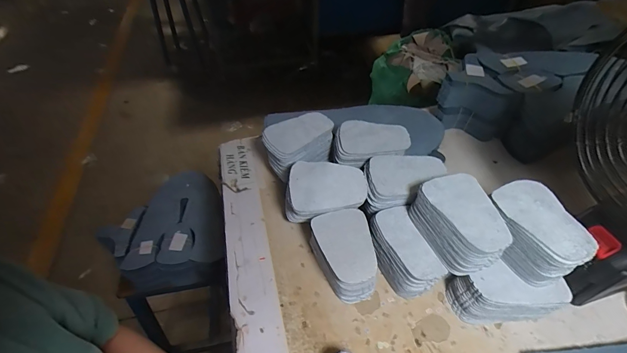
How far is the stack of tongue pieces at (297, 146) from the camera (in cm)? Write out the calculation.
Edges: (264, 145), (333, 123)
Actual size ≈ 10.9 cm
Size in the image = √((333 - 264)² + (145 - 123)²) = 72 px
Focal length ≈ 320 px
Depth = focal length · actual size / size in the image = 320 · 10.9 / 72 = 48.4 cm
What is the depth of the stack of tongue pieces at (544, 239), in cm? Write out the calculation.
Edges: (495, 190), (571, 272)
Actual size ≈ 12.0 cm
Size in the image = √((571 - 495)² + (272 - 190)²) = 112 px
Depth = focal length · actual size / size in the image = 320 · 12.0 / 112 = 34.3 cm
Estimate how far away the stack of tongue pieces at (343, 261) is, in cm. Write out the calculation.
Edges: (333, 211), (356, 302)
Actual size ≈ 11.4 cm
Size in the image = √((356 - 333)² + (302 - 211)²) = 94 px
Depth = focal length · actual size / size in the image = 320 · 11.4 / 94 = 38.8 cm
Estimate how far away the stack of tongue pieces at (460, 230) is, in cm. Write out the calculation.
Edges: (427, 180), (489, 265)
Actual size ≈ 11.5 cm
Size in the image = √((489 - 427)² + (265 - 180)²) = 105 px
Depth = focal length · actual size / size in the image = 320 · 11.5 / 105 = 35.0 cm
